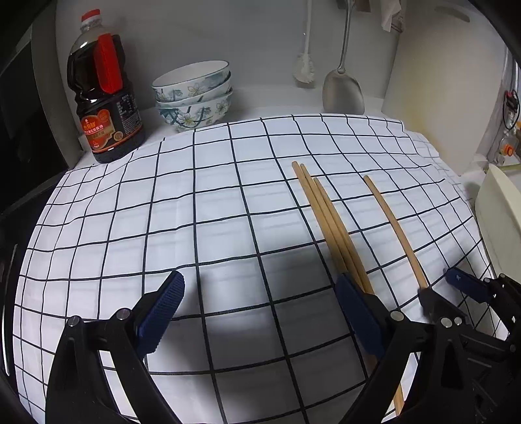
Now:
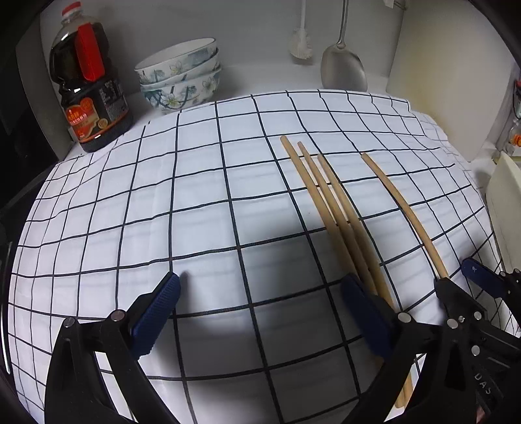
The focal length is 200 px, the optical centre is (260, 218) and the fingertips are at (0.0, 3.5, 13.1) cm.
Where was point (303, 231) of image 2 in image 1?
[312, 241]
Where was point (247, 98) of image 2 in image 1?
[257, 121]
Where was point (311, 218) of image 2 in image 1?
[317, 231]
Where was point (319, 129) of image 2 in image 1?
[322, 151]
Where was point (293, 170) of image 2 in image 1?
[300, 189]
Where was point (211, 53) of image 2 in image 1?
[225, 77]
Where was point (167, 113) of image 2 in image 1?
[182, 131]
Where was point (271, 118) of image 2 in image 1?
[280, 141]
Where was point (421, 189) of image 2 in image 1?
[412, 204]
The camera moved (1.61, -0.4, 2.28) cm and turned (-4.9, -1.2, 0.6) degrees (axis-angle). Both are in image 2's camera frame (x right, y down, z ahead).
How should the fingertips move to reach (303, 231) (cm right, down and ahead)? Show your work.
In image 1: (312, 241)
Lens distortion: too large to triangulate
Estimated depth ≈ 13.6 cm
Right of the camera = (x − centre x) × depth ÷ focal length = (303 − 260) × 13.6 ÷ 200 = 2.9 cm
Down from the camera = (y − centre y) × depth ÷ focal length = (231 − 218) × 13.6 ÷ 200 = 0.9 cm
Offset = (right, down, depth) − fingertips = (2.9, 0.9, 13.6) − (0.0, 3.5, 13.1) = (2.9, -2.6, 0.5) cm
Between the fingers? no
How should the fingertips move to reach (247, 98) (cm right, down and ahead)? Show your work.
In image 1: (257, 121)
Lens distortion: too large to triangulate
Estimated depth ≈ 21.8 cm
Right of the camera ≈ -1.6 cm
Down from the camera ≈ -14.9 cm
Offset = (right, down, depth) − fingertips = (-1.6, -14.9, 21.8) − (0.0, 3.5, 13.1) = (-1.6, -18.4, 8.7) cm
Between the fingers? no
